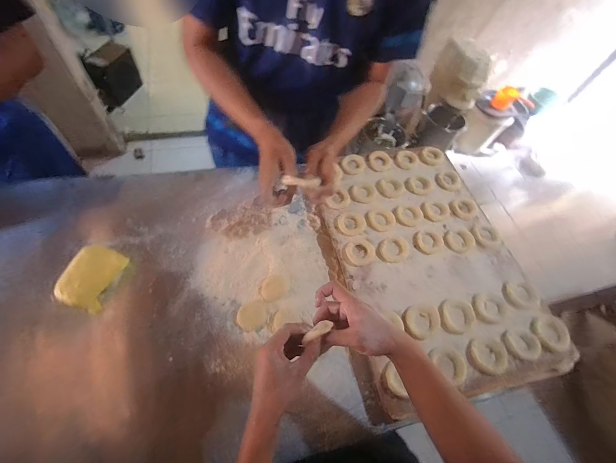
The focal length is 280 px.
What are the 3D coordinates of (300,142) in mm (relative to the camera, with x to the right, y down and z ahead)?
(-20, -235, 741)

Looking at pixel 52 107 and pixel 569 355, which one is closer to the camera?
pixel 569 355

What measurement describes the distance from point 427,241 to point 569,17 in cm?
241.7

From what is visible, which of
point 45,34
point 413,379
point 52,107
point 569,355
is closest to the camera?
point 413,379

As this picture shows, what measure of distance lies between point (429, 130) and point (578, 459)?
1.781m

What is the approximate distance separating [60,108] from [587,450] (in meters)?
2.873

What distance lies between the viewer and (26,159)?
0.685m

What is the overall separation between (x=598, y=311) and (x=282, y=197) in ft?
7.155

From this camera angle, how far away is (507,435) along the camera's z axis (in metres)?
1.340

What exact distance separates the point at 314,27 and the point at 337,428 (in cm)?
73.3

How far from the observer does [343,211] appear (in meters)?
0.673

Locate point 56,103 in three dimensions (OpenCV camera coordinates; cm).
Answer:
(-122.9, -62.4, 136.6)

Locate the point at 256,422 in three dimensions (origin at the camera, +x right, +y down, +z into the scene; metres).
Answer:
(-0.064, 0.235, 0.346)

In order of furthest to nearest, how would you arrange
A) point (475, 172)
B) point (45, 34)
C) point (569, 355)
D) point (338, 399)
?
1. point (475, 172)
2. point (45, 34)
3. point (569, 355)
4. point (338, 399)

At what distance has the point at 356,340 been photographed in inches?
14.71

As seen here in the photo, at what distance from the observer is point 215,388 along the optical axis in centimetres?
47.9

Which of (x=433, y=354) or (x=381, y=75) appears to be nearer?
(x=433, y=354)

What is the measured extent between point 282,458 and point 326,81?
2.450 feet

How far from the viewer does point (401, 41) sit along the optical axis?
60.7 centimetres

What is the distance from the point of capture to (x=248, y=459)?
33.4 cm

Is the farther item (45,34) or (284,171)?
(45,34)

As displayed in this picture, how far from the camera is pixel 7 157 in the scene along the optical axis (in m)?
0.662

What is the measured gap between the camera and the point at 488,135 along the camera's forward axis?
7.526ft
